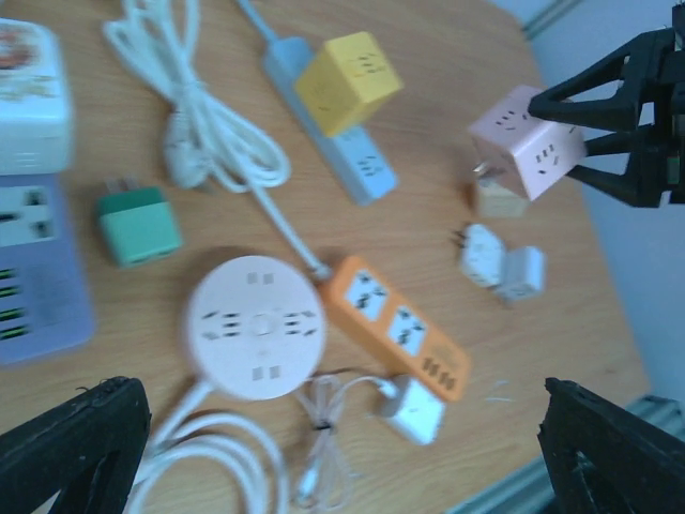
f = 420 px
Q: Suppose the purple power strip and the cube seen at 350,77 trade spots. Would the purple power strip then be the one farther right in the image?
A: Yes.
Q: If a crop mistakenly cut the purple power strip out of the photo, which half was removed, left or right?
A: Left.
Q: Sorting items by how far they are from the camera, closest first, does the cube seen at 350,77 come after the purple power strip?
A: Yes.
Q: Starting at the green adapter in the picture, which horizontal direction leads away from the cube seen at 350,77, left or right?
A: Left.
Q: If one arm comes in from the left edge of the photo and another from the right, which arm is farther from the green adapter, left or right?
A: Right.
